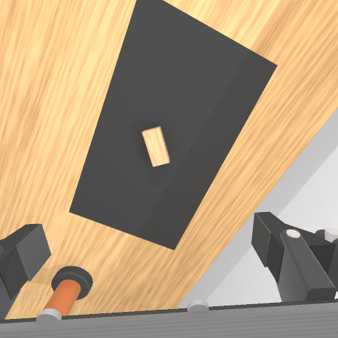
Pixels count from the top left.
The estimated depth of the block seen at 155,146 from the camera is 347 mm.
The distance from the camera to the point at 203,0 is 296 mm.
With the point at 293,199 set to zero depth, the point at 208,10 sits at -357 mm.
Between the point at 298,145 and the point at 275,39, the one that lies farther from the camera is the point at 298,145.
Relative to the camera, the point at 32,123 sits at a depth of 369 mm.
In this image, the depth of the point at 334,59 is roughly 312 mm.
